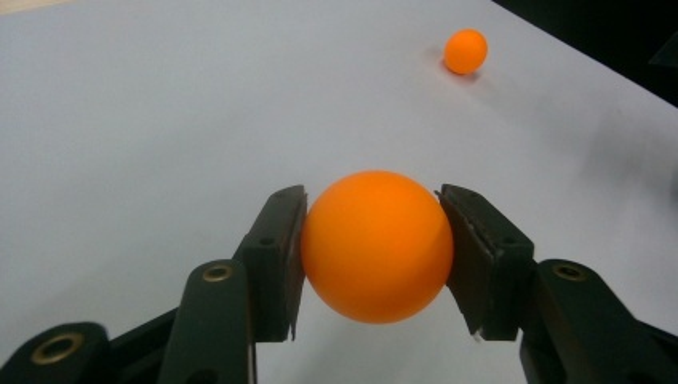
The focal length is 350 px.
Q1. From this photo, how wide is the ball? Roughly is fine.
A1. 4 centimetres

